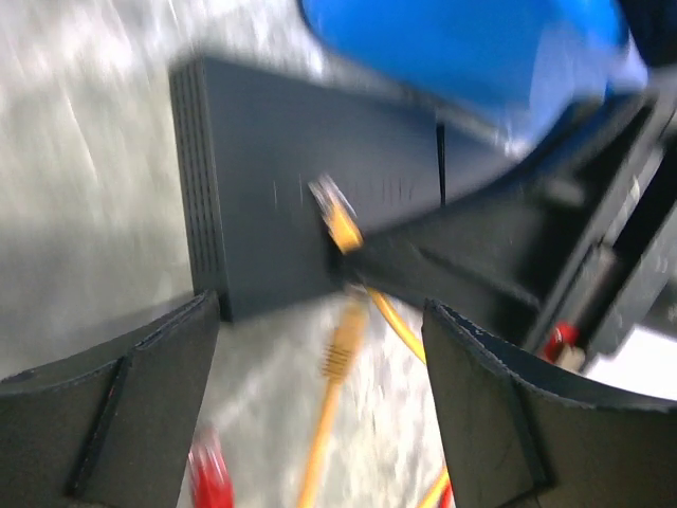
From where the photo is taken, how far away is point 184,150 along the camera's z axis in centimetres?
15.3

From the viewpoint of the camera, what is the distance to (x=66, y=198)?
5.22 inches

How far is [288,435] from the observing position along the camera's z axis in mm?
200

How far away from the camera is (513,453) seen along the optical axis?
7.2 centimetres

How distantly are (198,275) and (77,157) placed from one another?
0.057 metres

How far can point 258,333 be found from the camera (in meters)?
0.188

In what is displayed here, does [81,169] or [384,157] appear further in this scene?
[384,157]

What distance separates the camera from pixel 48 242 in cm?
12.9

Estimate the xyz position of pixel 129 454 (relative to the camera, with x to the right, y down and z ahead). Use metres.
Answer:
(-0.044, 0.042, 0.086)

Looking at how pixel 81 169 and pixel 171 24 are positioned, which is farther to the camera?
pixel 171 24

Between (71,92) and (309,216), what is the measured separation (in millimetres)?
95

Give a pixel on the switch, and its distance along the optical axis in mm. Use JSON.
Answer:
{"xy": [267, 143], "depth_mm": 162}

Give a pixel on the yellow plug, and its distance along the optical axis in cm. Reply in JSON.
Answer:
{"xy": [334, 212], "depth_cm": 18.0}

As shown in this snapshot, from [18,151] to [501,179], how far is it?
0.560ft

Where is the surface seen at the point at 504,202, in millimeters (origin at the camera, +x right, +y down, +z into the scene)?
(60, -19, 148)

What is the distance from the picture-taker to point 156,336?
103mm

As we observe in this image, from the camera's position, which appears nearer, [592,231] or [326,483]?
[592,231]

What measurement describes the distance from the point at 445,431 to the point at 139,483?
0.079 m

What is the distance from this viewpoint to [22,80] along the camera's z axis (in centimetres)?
12.5
